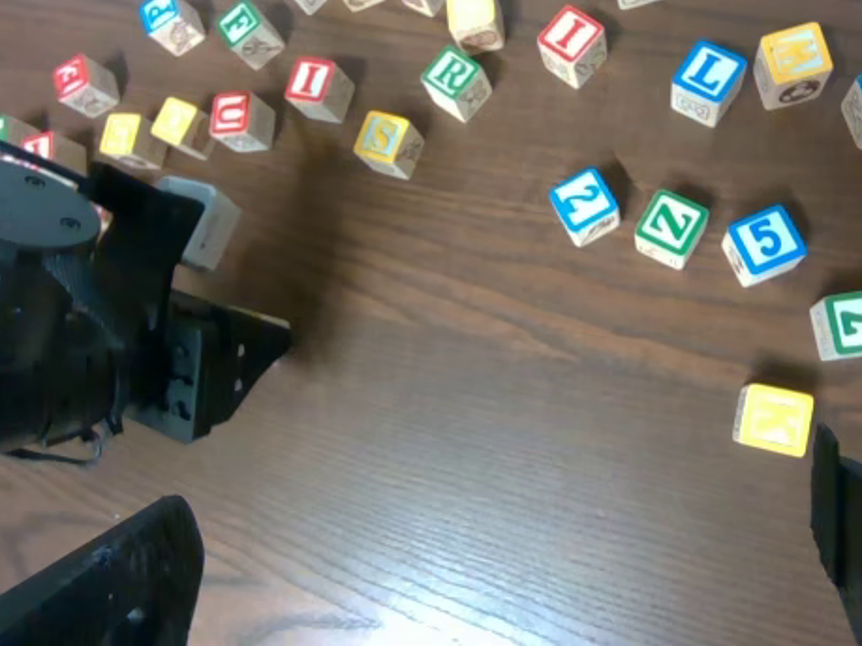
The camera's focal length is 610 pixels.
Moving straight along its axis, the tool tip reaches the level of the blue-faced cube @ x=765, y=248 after 22.5 centimetres.
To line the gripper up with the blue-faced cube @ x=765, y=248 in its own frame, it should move 14.2 centimetres right and 3.2 centimetres down.
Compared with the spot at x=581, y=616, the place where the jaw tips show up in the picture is higher.
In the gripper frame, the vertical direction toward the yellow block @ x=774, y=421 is down.
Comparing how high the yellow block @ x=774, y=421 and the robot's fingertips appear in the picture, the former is higher.
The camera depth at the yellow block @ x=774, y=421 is 29.8 centimetres.
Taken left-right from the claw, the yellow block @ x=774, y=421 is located 14.0 centimetres right.
